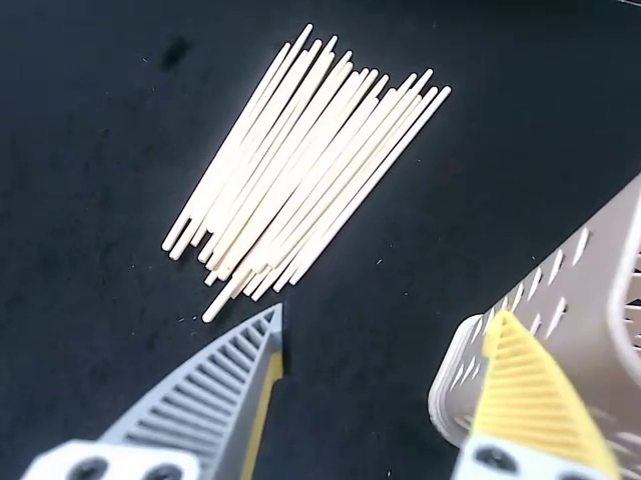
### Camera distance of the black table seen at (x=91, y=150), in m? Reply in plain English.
In this image, the depth of the black table seen at (x=91, y=150) is roughly 0.309 m.

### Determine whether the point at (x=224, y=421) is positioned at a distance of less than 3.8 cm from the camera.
No.

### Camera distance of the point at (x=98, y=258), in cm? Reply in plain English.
The point at (x=98, y=258) lies at roughly 28.6 cm from the camera.

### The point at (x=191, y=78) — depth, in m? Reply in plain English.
The estimated depth of the point at (x=191, y=78) from the camera is 0.330 m.

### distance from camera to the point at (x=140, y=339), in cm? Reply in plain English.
From the lens, the point at (x=140, y=339) is about 26.7 cm away.

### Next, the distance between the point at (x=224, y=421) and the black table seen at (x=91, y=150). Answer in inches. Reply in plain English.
A string stretched from the point at (x=224, y=421) to the black table seen at (x=91, y=150) would measure 10.7 in.

